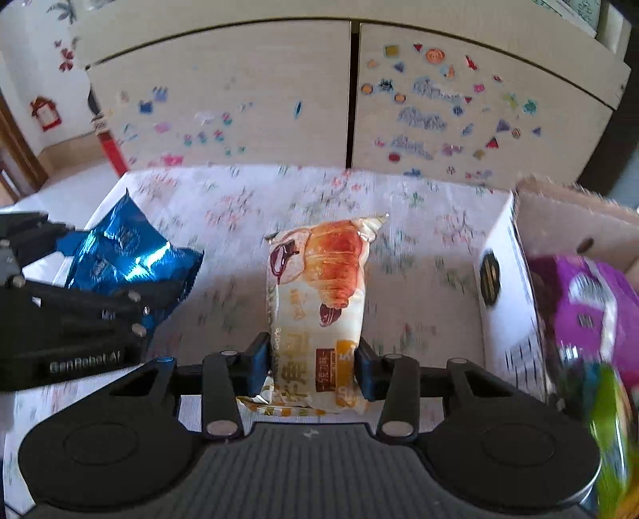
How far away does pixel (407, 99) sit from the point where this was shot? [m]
0.206 meters
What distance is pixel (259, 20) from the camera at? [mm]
161 millimeters
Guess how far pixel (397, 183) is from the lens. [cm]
26.7 centimeters
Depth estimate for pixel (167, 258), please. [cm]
17.3 centimeters
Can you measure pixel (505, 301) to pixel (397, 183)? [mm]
161 millimeters
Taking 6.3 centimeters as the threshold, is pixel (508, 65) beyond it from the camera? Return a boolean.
true
